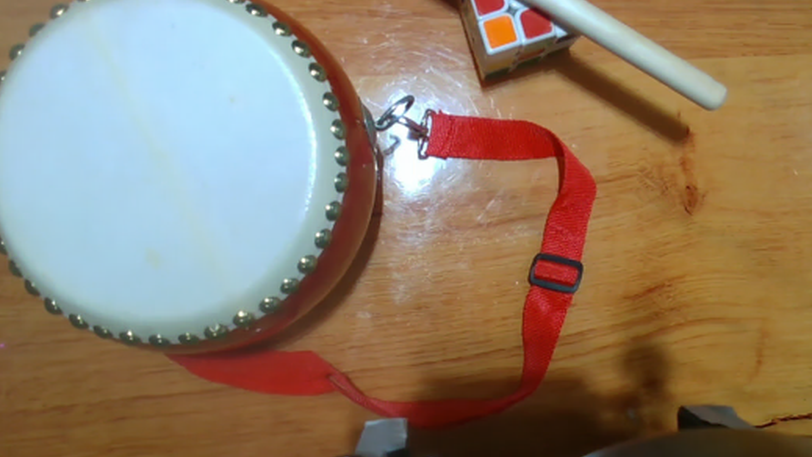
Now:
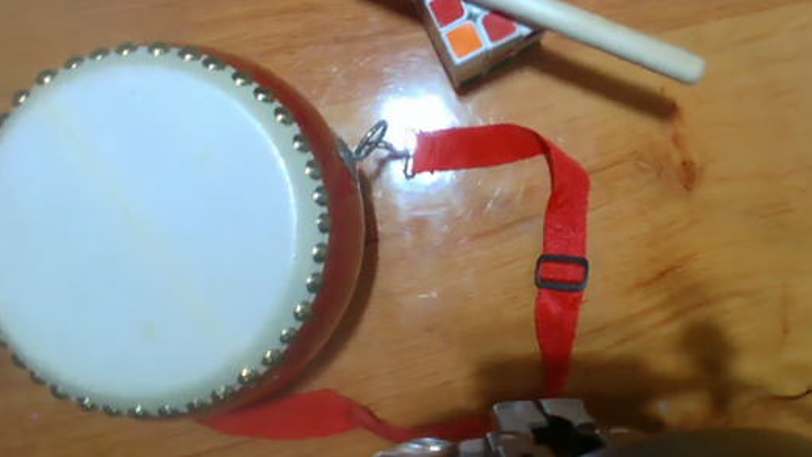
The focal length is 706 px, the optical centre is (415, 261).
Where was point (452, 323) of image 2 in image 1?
[442, 306]
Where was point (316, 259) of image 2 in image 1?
[328, 216]
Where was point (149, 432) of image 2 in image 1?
[127, 366]
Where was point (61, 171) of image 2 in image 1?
[90, 89]
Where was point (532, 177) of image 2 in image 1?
[541, 177]
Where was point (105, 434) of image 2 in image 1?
[81, 362]
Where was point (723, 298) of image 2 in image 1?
[705, 322]
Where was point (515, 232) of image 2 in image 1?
[516, 228]
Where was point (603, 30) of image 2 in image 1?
[636, 43]
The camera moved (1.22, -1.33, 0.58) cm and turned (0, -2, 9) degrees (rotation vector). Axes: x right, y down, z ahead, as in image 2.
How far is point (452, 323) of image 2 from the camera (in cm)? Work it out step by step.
Match in image 1: (442, 306)
Lens distortion: small
With the camera's turn undone = (442, 306) rotated by (0, 2, -9) degrees = (473, 299)
Disparity in y = 299 - 323 = -24 px
Pixels from centre = 299 - 261 = 38 px
Depth = (focal length * move down - pixels from centre * move ahead) / disparity = (706 * (-1.33) - 38 * 0.58) / (-24) = (-938.98 - 22.04) / (-24) = -961.02 / (-24) = 40.0 cm
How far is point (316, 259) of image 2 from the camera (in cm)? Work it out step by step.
Match in image 1: (328, 216)
Lens distortion: small
With the camera's turn undone = (328, 216) rotated by (0, 2, -9) degrees = (347, 228)
Disparity in x = 347 - 316 = 31 px
Pixels from centre = 347 - 415 = -68 px
Depth = (focal length * move right - pixels from centre * move ahead) / disparity = (706 * 1.22 - (-68) * 0.58) / 31 = (861.32 - (-39.44)) / 31 = 900.76 / 31 = 29.1 cm
